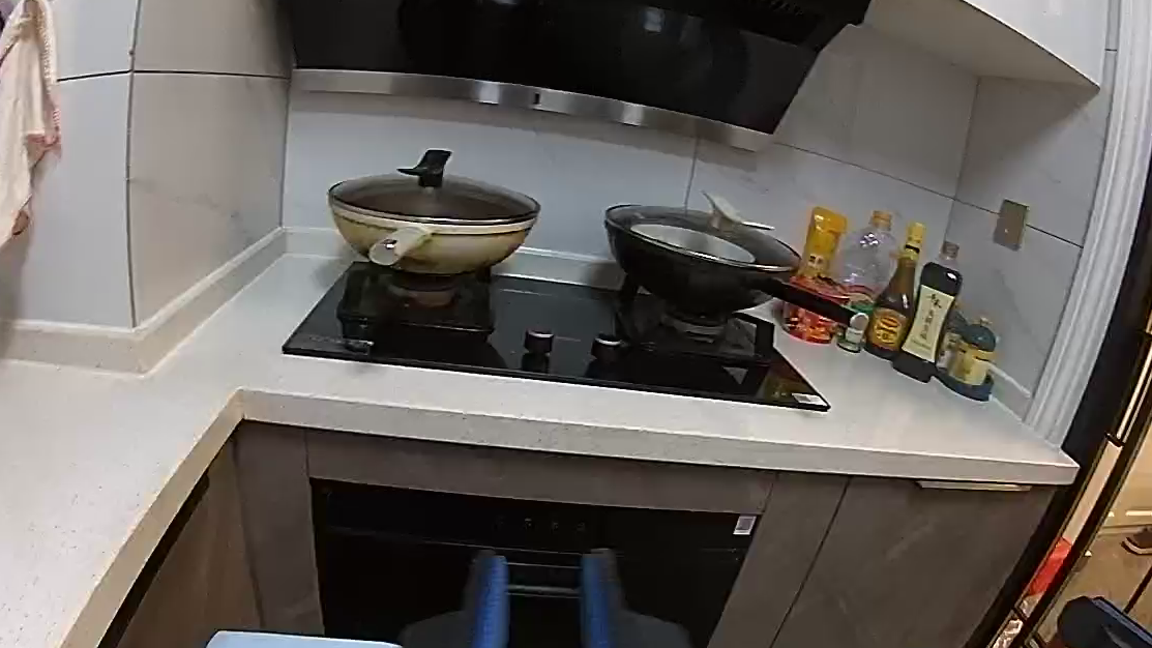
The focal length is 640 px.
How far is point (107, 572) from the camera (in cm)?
38.8
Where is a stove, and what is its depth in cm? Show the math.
Pixel: (486, 325)
Edges: (317, 303), (778, 353)
Apparent size = sqrt((778 - 317)**2 + (353 - 303)**2) = 464 px
Actual size ~ 71.8 cm
Distance from the camera = focal length * actual size / apparent size = 640 * 71.8 / 464 = 99.0 cm
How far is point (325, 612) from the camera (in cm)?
86.0
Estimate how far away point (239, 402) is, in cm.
67.1
